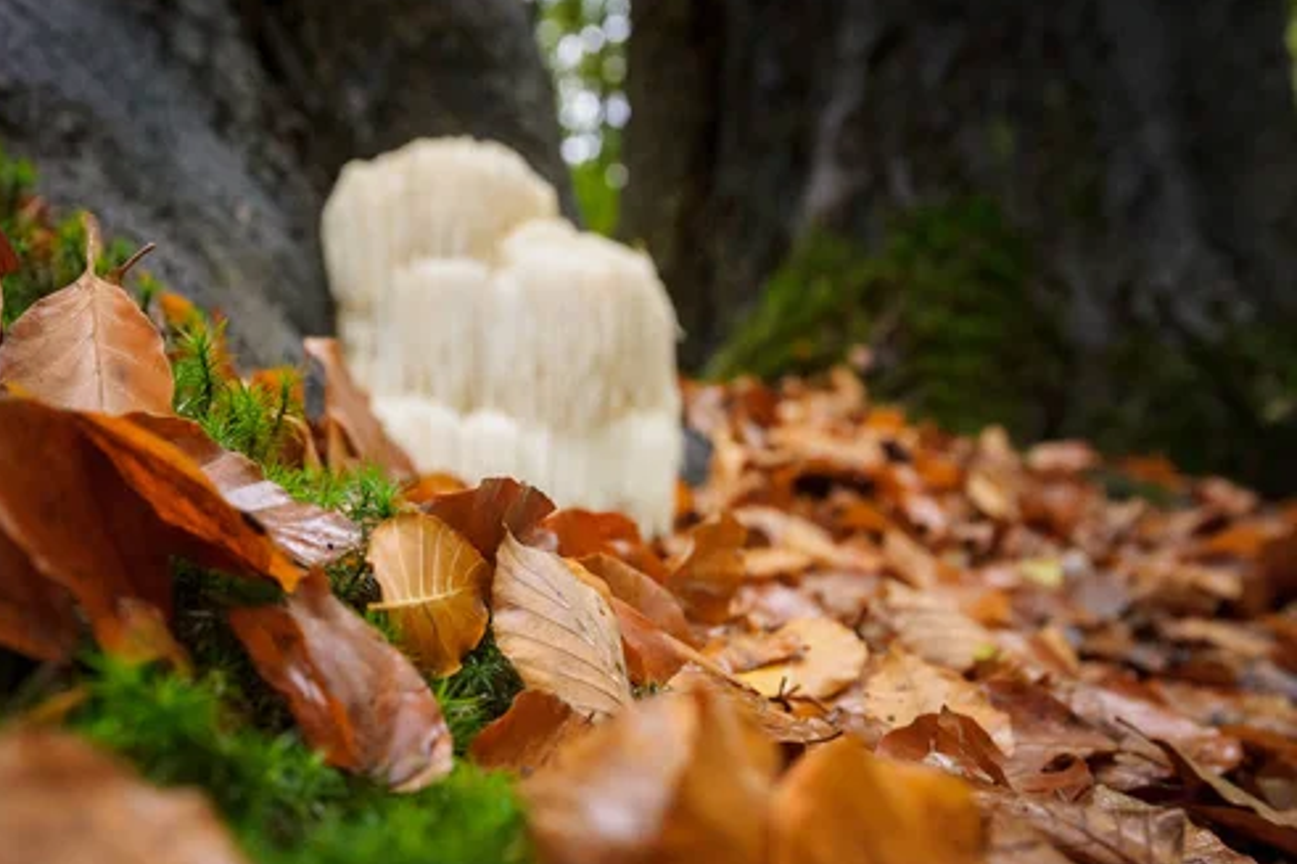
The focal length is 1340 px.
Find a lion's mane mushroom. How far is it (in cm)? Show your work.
Position in the image: (505, 328)
Endpoints: (347, 170), (672, 513)
Span in the image = √((672 - 347)² + (513 - 170)²) = 473 px
True span ≈ 19.3 cm
Distance = focal length · true span / span in the image = 1340 · 19.3 / 473 = 54.7 cm
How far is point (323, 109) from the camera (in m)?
0.623
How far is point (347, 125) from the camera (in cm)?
63.3
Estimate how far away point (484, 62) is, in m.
0.693
